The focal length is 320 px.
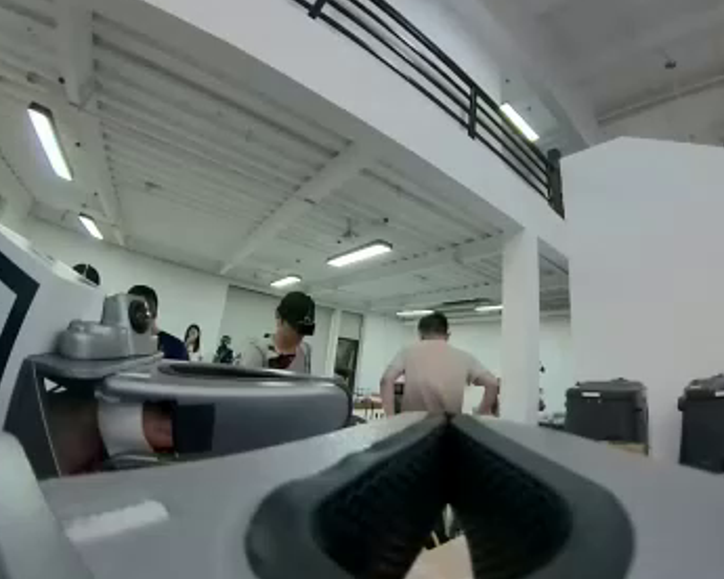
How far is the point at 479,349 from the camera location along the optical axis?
5.595m

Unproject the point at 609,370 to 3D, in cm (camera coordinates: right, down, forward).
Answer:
(213.6, 78.4, 222.0)

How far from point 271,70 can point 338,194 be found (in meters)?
1.523

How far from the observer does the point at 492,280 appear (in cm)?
465.4

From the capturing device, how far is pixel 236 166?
259.7 cm

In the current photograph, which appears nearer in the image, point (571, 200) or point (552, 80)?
point (571, 200)

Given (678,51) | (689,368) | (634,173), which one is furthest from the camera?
(678,51)

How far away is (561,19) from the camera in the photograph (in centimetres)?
310.4

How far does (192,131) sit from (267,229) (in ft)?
4.648

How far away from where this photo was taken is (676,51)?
8.431ft

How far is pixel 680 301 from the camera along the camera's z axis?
1.769m

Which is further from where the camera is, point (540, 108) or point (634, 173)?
point (540, 108)

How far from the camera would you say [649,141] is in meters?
2.115

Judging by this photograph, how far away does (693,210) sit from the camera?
172.3cm

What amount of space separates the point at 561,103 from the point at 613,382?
4.047 metres

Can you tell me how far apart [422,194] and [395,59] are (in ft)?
3.611

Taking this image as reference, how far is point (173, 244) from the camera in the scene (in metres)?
4.979

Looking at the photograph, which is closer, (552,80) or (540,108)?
(552,80)

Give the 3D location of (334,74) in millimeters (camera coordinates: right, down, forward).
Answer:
(-192, -1106, 1470)

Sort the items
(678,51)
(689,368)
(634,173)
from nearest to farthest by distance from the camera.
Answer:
(689,368) < (634,173) < (678,51)

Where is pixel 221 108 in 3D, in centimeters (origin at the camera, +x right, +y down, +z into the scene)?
(-98.6, -116.0, 191.9)

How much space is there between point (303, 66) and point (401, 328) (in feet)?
17.612

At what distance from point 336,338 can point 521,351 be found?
14.105 feet
